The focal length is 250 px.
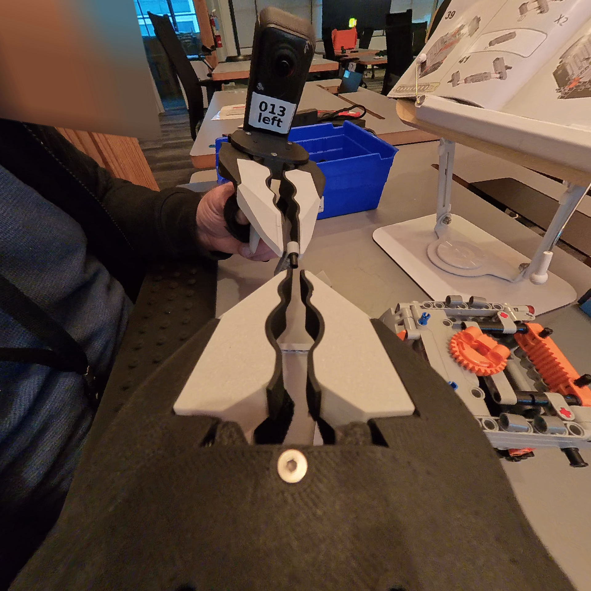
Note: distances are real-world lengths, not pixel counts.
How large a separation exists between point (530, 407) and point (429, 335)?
0.198 feet

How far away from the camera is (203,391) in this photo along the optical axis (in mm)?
68

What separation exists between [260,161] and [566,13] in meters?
0.275

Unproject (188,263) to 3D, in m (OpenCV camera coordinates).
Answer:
(-0.152, -0.045, 0.354)

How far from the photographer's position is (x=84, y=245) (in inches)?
10.46

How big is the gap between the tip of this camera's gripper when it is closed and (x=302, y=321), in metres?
0.154

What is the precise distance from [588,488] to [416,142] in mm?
794

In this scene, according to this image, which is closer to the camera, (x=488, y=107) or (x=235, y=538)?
(x=235, y=538)

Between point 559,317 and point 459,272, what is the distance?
11.0 centimetres

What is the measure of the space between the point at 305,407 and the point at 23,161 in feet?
1.105

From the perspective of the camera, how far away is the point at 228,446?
0.172 ft

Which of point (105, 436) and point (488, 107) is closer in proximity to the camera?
point (105, 436)

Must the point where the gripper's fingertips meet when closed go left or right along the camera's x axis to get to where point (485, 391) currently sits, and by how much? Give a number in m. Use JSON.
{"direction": "right", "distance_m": 0.120}

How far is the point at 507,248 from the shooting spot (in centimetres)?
36.3

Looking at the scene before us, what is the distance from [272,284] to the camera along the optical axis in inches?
4.53

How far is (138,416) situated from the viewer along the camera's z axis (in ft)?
0.202

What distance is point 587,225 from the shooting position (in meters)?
0.396

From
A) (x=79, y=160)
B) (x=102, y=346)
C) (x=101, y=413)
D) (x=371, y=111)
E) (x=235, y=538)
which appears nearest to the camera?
(x=235, y=538)

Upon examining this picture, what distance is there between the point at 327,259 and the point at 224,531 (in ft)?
1.156

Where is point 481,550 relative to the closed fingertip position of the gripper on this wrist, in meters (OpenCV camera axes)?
(0.029, 0.056, -0.113)

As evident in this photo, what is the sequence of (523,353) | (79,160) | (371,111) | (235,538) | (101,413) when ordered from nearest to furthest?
1. (235,538)
2. (523,353)
3. (101,413)
4. (79,160)
5. (371,111)

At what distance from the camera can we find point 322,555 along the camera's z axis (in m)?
0.039

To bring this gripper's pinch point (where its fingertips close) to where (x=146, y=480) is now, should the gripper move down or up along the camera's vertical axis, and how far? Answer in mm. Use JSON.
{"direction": "down", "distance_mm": 50}

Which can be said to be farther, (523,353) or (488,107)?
(488,107)

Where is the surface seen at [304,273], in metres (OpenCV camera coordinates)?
(0.005, -0.011, 0.126)

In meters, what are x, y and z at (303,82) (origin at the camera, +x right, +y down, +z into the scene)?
(0.006, -0.177, 0.205)

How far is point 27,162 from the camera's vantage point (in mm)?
224
